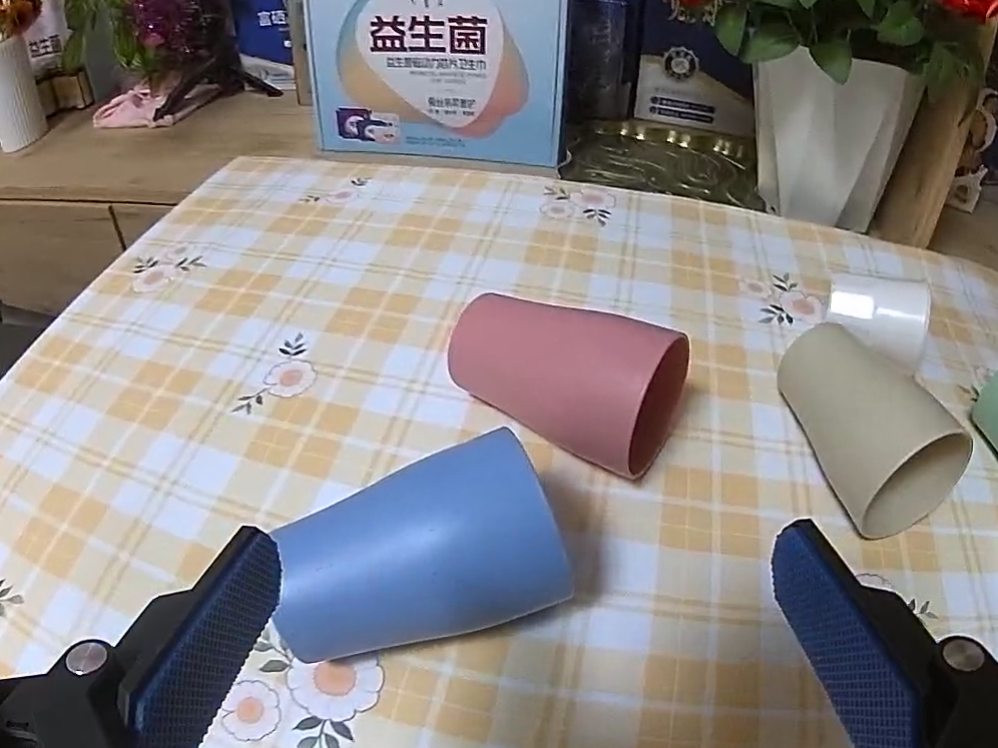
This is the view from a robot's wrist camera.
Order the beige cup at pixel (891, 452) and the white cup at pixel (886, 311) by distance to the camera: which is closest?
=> beige cup
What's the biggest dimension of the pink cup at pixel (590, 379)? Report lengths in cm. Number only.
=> 11.9
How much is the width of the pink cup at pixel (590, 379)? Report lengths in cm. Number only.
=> 6.1
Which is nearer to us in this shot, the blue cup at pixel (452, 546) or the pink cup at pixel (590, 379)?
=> blue cup
